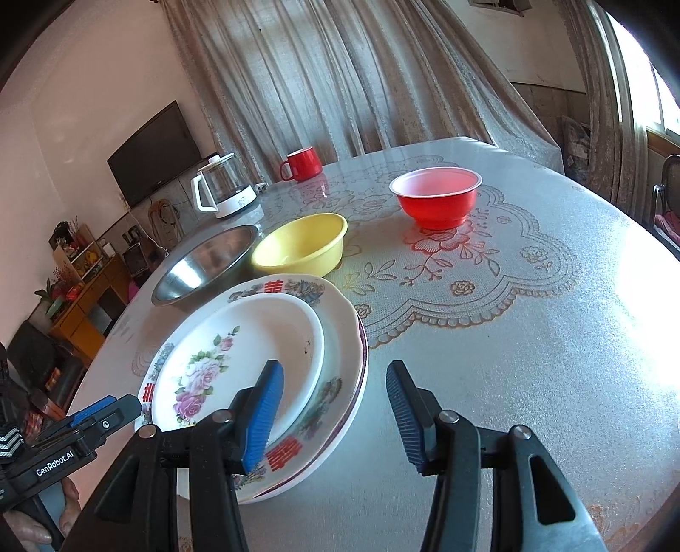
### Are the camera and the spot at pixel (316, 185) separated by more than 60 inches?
No.

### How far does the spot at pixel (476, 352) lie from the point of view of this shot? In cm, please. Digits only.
16.0

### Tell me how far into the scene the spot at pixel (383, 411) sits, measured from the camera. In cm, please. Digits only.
15.3

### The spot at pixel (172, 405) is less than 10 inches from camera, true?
Yes.

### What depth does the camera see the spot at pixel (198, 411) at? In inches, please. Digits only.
6.7

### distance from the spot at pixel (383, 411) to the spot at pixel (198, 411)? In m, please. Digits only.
0.139

